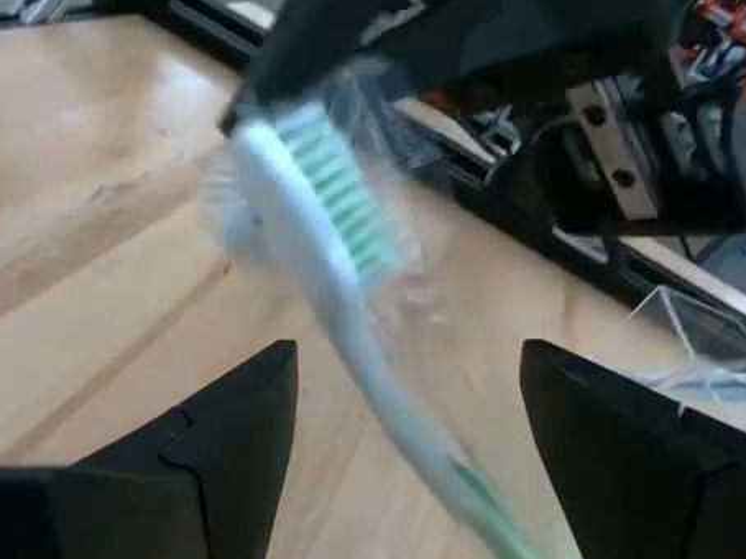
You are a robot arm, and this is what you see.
how much to nudge the hand left or right for the toothbrush
0.019 m to the left

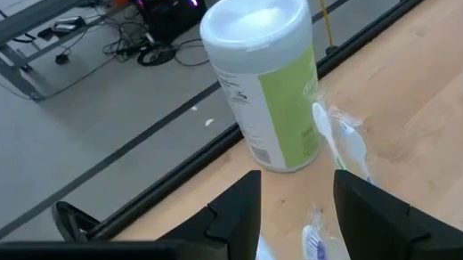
how much to nudge the hand left or right for the white lid
0.020 m to the left

